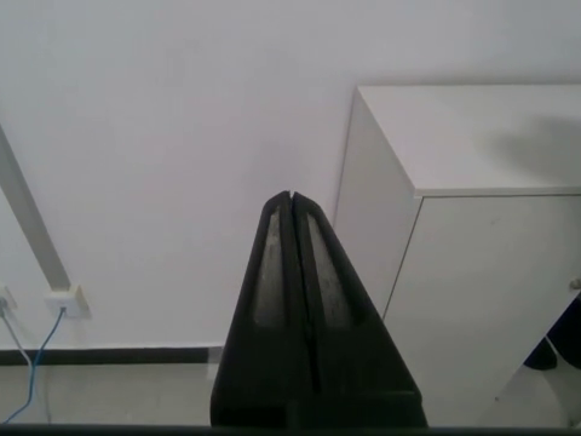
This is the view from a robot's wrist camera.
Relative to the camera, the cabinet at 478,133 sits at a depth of 44.1 centimeters.
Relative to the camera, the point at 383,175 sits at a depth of 44.4 centimeters.
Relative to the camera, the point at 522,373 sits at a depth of 86.5 centimeters.
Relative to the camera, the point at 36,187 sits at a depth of 60.6 centimeters.
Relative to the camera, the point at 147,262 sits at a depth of 73.3 centimeters.
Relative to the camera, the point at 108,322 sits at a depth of 83.9 centimeters.
